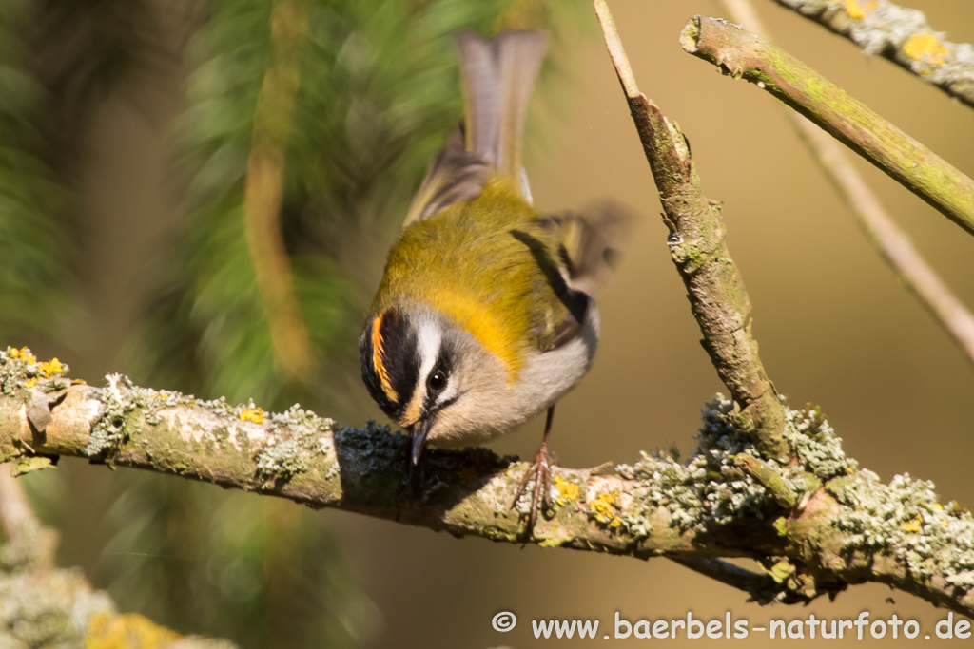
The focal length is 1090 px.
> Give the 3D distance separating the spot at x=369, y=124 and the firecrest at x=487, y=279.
about 1.3 inches
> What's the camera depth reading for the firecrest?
about 6.7 inches
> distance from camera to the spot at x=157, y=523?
about 5.9 inches
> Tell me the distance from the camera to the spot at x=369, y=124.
about 5.9 inches
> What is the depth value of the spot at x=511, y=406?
about 6.2 inches
